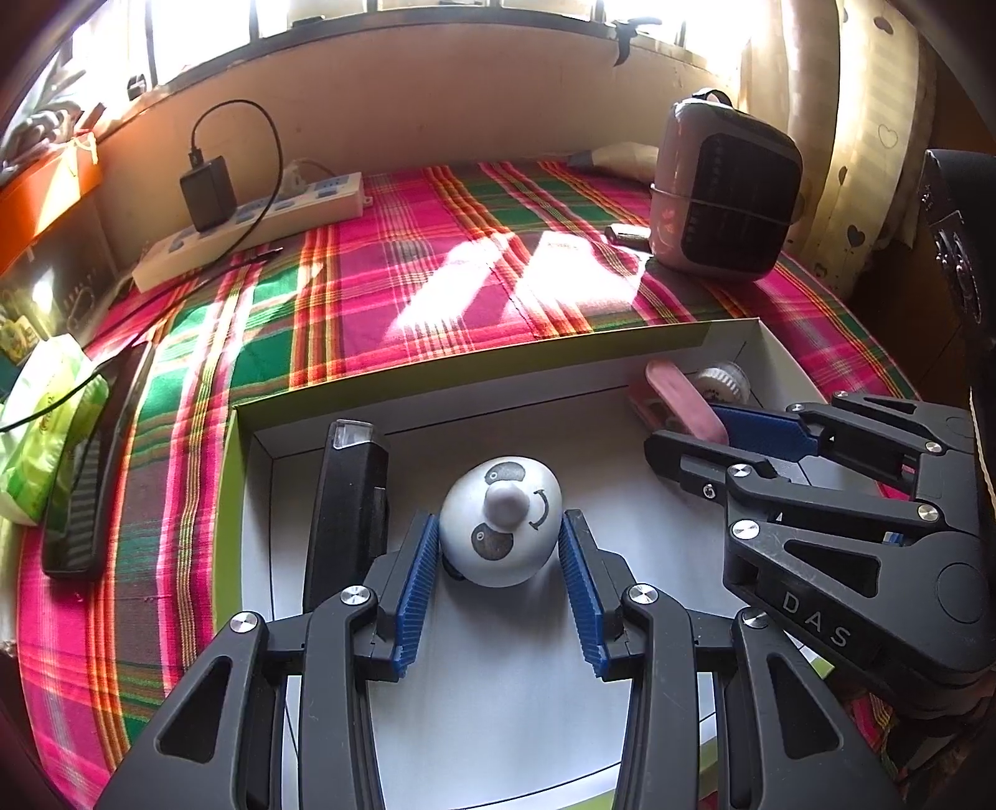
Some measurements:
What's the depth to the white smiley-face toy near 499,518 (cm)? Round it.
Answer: The white smiley-face toy near 499,518 lies at roughly 11 cm from the camera.
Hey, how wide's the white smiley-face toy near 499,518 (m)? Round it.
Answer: The white smiley-face toy near 499,518 has a width of 0.04 m.
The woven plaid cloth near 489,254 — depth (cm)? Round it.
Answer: From where the picture was taken, the woven plaid cloth near 489,254 is about 24 cm away.
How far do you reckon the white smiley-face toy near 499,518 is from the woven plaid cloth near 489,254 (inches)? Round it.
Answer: The distance from the white smiley-face toy near 499,518 to the woven plaid cloth near 489,254 is 8 in.
